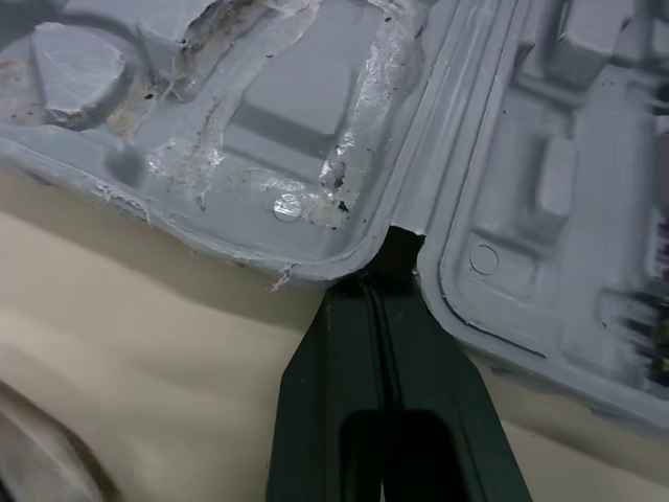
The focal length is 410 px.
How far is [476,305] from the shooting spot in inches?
3.37

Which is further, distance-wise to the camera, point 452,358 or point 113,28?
point 113,28

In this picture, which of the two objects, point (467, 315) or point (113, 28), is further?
point (113, 28)

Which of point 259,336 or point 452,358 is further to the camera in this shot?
point 259,336

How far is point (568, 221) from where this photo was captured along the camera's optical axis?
0.108 m

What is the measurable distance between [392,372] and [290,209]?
4.7 centimetres

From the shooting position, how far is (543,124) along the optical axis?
0.385ft

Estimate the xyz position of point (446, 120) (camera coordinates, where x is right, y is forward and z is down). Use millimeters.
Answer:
(28, 100, -32)

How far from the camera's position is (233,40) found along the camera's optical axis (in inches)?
4.30

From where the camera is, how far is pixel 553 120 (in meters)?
0.119

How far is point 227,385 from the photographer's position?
0.303 feet

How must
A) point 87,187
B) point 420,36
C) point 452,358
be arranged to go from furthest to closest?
point 420,36 → point 87,187 → point 452,358

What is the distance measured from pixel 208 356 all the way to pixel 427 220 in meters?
0.058

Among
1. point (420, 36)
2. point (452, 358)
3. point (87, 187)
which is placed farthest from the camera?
point (420, 36)

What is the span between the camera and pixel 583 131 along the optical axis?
0.121 metres

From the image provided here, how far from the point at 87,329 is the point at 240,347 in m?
0.035

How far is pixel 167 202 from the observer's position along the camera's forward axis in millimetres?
92

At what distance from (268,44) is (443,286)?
81 mm

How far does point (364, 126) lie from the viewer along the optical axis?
0.105 meters

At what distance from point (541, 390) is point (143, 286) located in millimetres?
92

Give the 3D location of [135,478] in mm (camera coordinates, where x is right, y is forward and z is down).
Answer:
(-41, 84, 47)

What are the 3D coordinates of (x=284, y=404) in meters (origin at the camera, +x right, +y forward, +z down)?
(-0.007, 0.061, 0.023)

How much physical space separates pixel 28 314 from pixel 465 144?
10.8cm
